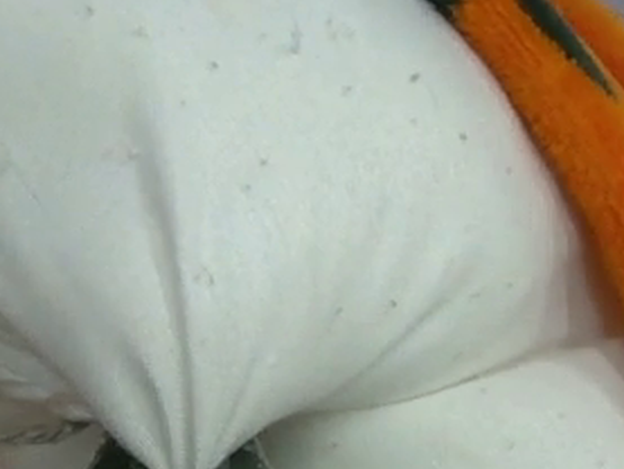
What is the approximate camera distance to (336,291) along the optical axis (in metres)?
0.125

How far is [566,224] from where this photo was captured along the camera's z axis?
0.515ft

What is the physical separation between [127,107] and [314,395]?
0.048 m

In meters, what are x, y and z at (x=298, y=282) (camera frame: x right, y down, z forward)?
(-0.002, 0.007, 0.121)

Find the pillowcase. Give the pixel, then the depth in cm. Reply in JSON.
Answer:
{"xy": [442, 190], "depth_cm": 14.0}

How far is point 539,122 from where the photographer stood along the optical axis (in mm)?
157

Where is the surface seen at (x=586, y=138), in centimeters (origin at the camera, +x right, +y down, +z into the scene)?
(4.5, -1.6, 15.6)

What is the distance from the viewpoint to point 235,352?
0.112 m

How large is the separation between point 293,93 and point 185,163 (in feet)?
0.075

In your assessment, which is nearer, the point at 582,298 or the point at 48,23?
the point at 48,23

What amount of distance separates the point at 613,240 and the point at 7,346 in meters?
0.102

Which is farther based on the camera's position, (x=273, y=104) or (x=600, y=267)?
(x=600, y=267)

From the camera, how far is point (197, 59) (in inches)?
5.09

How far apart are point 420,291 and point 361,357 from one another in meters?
0.014

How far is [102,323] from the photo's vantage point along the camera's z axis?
109 mm

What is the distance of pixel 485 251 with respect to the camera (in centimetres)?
14.4

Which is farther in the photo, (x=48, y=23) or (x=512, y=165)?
(x=512, y=165)

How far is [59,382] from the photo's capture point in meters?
0.115
